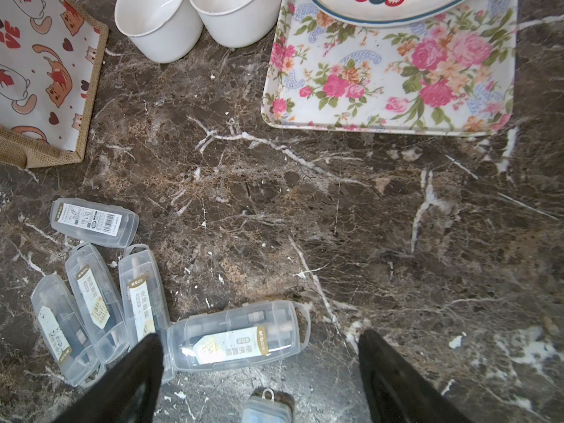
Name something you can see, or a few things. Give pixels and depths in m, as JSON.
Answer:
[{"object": "spare cases", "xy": [237, 337], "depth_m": 0.213}]

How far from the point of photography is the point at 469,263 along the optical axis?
0.205 m

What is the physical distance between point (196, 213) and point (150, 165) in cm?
9.5

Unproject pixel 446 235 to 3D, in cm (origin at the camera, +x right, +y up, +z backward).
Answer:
(13.5, -1.8, -21.2)

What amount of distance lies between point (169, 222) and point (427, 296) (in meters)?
0.264

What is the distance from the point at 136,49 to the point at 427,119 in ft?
1.296

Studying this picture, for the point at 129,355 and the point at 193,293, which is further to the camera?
the point at 193,293

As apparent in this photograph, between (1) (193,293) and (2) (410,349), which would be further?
(1) (193,293)

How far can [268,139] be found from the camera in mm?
262

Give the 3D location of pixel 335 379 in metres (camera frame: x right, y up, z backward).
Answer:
(0.045, -0.133, -0.208)

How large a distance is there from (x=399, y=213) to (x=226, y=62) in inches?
10.18

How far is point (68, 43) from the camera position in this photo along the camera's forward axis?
308mm

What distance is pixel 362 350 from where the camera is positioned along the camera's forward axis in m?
0.096

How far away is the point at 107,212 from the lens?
10.62 inches

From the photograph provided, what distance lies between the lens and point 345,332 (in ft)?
0.699

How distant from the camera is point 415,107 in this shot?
23.4cm

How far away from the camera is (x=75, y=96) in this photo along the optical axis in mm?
321
